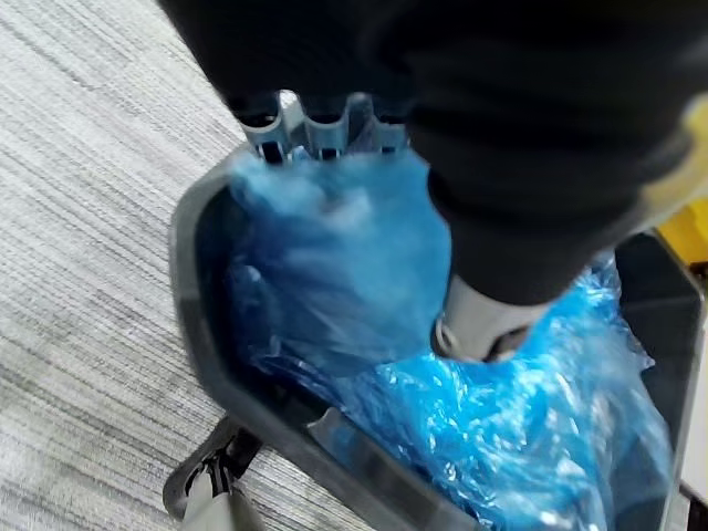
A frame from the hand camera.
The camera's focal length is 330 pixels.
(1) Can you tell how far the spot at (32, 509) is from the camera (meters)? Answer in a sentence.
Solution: The spot at (32, 509) lies at roughly 0.360 meters from the camera.
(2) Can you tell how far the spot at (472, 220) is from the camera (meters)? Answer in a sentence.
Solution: The spot at (472, 220) lies at roughly 0.065 meters from the camera.
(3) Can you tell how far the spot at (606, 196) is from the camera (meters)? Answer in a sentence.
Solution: The spot at (606, 196) lies at roughly 0.051 meters from the camera.
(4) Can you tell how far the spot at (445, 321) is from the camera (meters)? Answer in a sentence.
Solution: The spot at (445, 321) lies at roughly 0.100 meters from the camera.
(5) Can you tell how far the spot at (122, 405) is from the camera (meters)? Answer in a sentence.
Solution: The spot at (122, 405) lies at roughly 0.414 meters from the camera.
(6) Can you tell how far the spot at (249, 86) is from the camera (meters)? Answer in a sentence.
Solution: The spot at (249, 86) lies at roughly 0.076 meters from the camera.
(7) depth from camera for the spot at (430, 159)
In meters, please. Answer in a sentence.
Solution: The estimated depth of the spot at (430, 159) from the camera is 0.060 meters.
